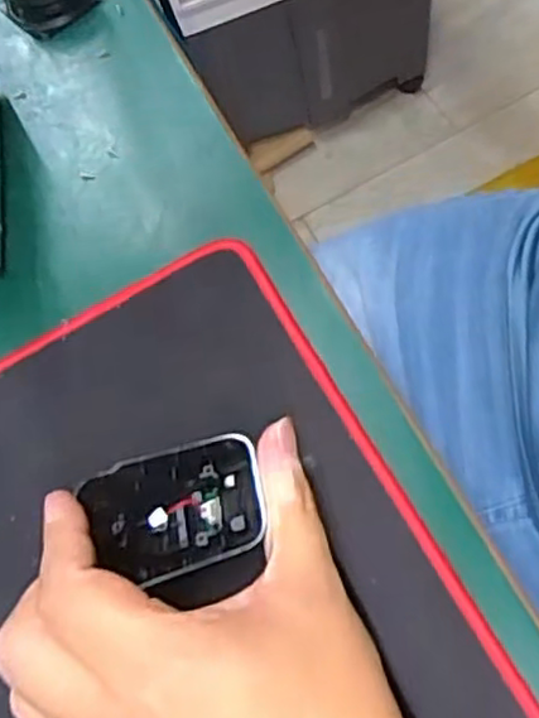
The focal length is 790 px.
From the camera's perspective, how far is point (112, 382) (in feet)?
1.294

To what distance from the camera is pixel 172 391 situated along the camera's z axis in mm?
394

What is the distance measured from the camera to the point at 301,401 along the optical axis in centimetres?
38.0

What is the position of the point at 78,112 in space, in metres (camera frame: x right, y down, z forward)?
(-0.106, -0.139, 0.440)

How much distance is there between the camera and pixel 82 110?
17.34 inches

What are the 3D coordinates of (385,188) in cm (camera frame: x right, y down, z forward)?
(18.4, -27.1, 121.0)

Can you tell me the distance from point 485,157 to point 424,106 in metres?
0.137

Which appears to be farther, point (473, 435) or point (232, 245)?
point (473, 435)

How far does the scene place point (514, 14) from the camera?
1237 millimetres

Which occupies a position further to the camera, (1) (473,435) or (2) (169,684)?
(1) (473,435)

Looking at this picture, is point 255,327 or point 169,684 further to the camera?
point 255,327

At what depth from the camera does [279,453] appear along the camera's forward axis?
1.045 feet

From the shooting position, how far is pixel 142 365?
39.6 centimetres

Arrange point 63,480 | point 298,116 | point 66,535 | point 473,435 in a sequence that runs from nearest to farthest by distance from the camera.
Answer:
point 66,535 < point 63,480 < point 473,435 < point 298,116

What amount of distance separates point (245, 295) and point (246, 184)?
83 millimetres

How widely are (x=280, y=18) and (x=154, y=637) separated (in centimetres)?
85.3

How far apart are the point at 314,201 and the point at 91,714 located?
1.001 metres

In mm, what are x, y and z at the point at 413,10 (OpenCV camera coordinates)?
(210, -513, 1073)

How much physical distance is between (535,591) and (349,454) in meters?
0.172

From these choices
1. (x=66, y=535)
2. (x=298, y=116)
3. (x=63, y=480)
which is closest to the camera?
(x=66, y=535)

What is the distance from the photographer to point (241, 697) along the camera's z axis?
0.866 feet

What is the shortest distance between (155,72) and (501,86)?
95.2 centimetres

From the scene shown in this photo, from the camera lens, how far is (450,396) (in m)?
0.517
